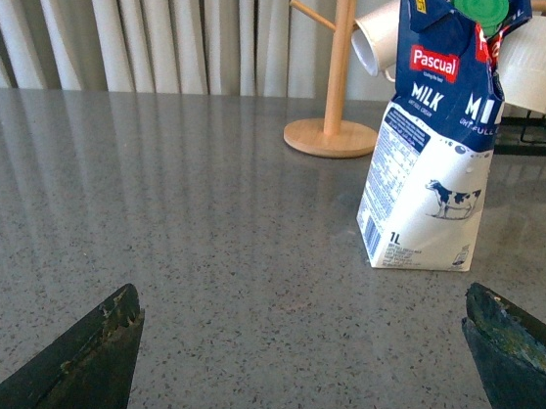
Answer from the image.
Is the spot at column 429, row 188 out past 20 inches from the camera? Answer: nope
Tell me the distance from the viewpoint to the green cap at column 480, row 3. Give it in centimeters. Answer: about 21.9 centimeters
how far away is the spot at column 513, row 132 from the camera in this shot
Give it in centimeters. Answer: about 58.0 centimeters
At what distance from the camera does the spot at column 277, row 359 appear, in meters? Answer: about 0.216 meters
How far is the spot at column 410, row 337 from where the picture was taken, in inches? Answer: about 9.3 inches
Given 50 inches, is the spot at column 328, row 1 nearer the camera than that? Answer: yep
